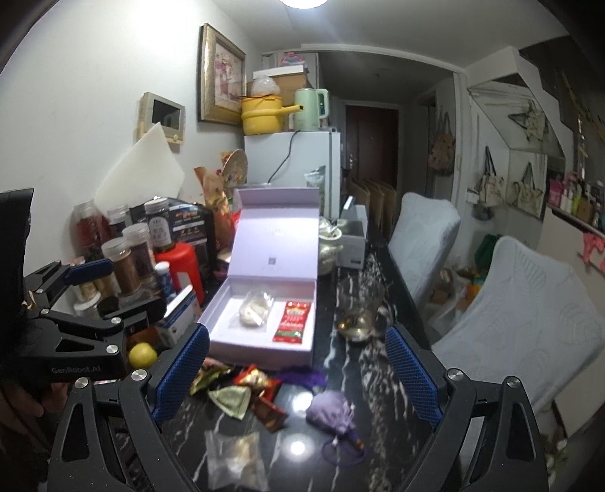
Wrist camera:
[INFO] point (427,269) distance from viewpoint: 70.3 cm.
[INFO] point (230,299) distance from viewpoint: 56.1 cm.
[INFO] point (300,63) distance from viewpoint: 106.7 cm.
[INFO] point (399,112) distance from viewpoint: 325.1 cm.
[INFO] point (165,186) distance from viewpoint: 64.1 cm.
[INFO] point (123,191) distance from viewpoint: 47.4 cm.
